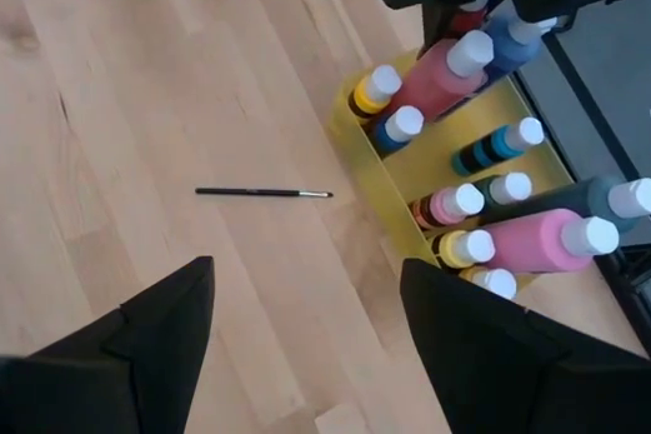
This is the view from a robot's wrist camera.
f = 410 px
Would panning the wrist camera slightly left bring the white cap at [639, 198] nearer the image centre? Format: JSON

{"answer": "no"}

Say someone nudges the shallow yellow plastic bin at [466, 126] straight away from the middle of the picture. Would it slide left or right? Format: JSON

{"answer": "right"}

